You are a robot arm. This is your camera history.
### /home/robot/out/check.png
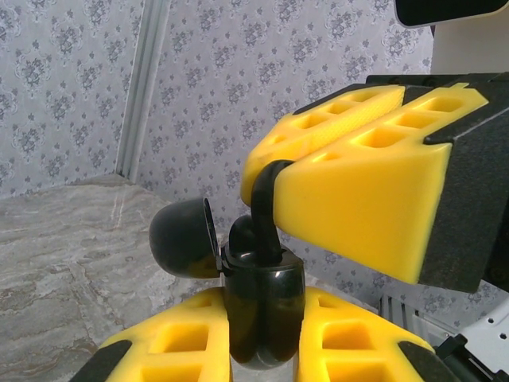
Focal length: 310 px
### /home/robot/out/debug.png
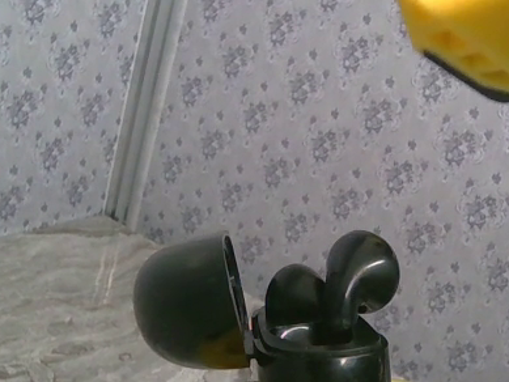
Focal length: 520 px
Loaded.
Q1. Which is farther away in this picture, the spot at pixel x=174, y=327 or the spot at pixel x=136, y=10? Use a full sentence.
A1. Of the spot at pixel x=174, y=327 and the spot at pixel x=136, y=10, the one with the larger depth is the spot at pixel x=136, y=10.

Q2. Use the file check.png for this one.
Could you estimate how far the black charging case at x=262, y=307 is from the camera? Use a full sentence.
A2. From the lens, the black charging case at x=262, y=307 is about 7.0 centimeters away.

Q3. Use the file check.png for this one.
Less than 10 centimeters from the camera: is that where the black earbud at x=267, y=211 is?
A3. Yes

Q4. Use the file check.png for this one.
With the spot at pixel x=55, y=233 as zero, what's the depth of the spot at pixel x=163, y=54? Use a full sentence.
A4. The extra depth of the spot at pixel x=163, y=54 over the spot at pixel x=55, y=233 is 22.8 centimeters.

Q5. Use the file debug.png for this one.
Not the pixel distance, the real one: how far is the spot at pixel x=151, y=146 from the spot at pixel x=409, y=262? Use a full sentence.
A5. The direct distance between the spot at pixel x=151, y=146 and the spot at pixel x=409, y=262 works out to 45.4 centimeters.

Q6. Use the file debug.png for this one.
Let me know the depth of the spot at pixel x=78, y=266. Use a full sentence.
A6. Judging by eye, the spot at pixel x=78, y=266 is 68.4 centimeters from the camera.

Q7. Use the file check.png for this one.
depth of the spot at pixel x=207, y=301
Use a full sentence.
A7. The photo places the spot at pixel x=207, y=301 at a depth of 7.9 centimeters.

